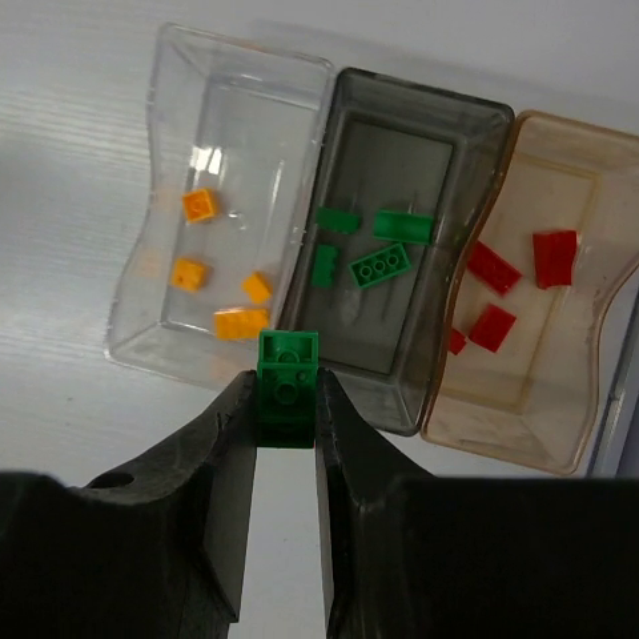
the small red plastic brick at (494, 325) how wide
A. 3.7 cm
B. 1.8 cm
B.
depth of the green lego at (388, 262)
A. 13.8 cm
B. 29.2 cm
B.
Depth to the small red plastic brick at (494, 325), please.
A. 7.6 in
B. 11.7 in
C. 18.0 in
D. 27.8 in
B.
